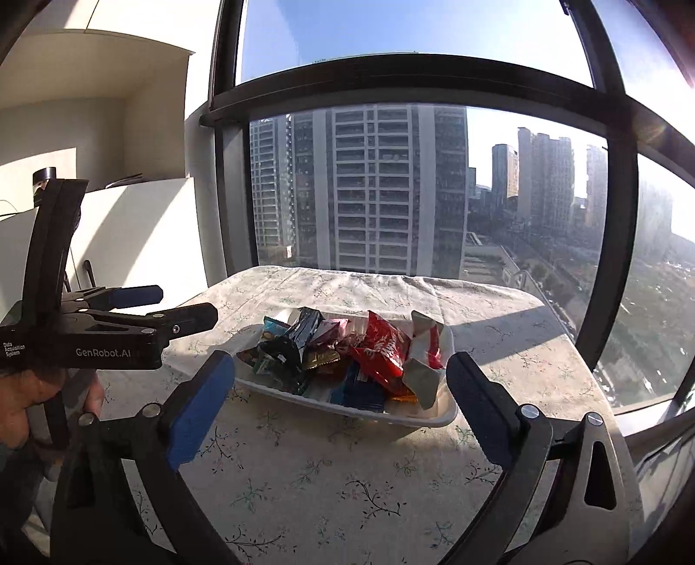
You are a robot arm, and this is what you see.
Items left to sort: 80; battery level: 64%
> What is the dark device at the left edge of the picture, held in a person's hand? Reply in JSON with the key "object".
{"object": "handheld gripper"}
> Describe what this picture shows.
Handheld grippers are positioned around a table by a large window, where a container of colourful packets sits in front of a view of tall city buildings.
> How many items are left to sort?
There are 80 items left to sort.
> The spot at column 339, row 162 farther than the spot at column 339, row 380 by in centimeters?
35.2 cm
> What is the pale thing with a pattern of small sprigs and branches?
A tablecloth
> Report the depth value at the spot at column 325, row 391. Report lengths in centimeters.
28.3 cm
> Depth check: which is nearer the camera, the tray at pixel column 435, row 420 or the spot at column 243, row 100?
the tray at pixel column 435, row 420
> Need depth of the spot at column 242, row 248 from the camera. Report lengths in centimeters.
78.7 cm
